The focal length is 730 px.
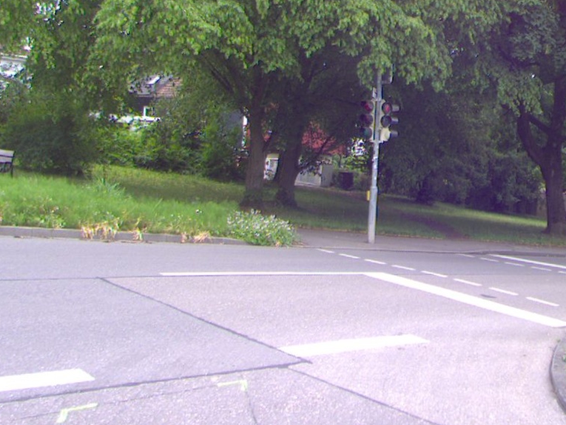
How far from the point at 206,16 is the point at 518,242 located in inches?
466

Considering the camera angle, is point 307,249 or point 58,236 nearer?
point 58,236

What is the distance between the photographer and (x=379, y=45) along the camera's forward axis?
14673 mm

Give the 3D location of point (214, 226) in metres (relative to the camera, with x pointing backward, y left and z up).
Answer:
(-13.06, 1.11, -0.22)

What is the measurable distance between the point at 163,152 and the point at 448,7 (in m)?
19.5

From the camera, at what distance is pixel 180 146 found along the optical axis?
113 ft

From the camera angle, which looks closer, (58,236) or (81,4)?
(58,236)

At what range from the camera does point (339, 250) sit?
14.2m

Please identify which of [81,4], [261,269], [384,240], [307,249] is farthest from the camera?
[384,240]

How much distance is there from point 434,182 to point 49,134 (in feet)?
59.7

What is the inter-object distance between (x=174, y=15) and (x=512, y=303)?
780 centimetres

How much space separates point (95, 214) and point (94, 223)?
0.22 m

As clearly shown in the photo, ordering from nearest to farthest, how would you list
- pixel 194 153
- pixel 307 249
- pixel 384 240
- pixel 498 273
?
pixel 498 273 < pixel 307 249 < pixel 384 240 < pixel 194 153

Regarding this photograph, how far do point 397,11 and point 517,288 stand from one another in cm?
677

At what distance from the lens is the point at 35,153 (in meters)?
24.7

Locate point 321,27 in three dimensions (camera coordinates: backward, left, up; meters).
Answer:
(-14.40, -0.76, 3.51)

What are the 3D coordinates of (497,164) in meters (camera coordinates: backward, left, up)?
(-42.15, -12.72, 2.74)

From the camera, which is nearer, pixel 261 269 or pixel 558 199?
pixel 261 269

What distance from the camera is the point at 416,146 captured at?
21.3 m

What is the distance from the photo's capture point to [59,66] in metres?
17.9

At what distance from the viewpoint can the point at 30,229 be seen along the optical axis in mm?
11157

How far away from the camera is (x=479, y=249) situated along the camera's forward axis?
17.4 m

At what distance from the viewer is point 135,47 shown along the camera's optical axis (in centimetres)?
1381
